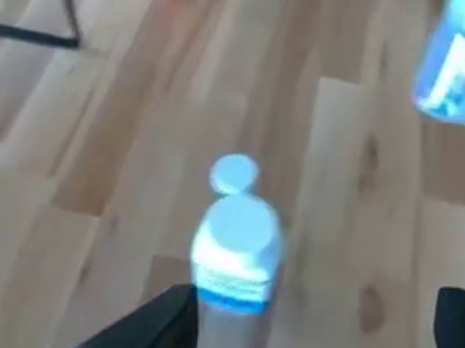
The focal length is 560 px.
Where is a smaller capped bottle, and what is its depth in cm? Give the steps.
Position in the image: (232, 175)
Endpoints: (210, 174), (258, 174)
Size in pixels = 258 - 210 = 48 px
Actual size ≈ 3.0 cm
Distance from the camera = focal length × actual size / size in pixels = 560 × 3.0 / 48 = 35.0 cm
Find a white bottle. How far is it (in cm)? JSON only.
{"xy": [235, 252], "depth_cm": 29.6}
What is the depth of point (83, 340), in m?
0.348
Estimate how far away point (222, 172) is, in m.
0.346
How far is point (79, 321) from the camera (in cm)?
35.4
